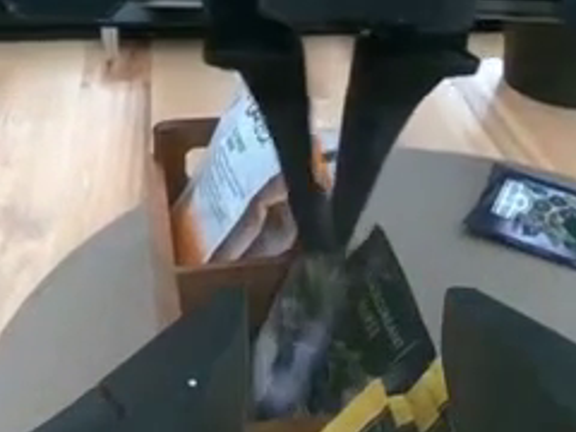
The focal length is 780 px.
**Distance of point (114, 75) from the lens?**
Somewhere near 52.5 centimetres.

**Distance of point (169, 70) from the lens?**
Somewhere near 53.5 centimetres.

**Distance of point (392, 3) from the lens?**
Somewhere near 16.3 centimetres.

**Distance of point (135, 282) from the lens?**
Somewhere near 35.7 centimetres.

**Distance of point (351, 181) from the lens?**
Somewhere near 24.4 centimetres.

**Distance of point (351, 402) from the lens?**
Somewhere near 23.2 centimetres.

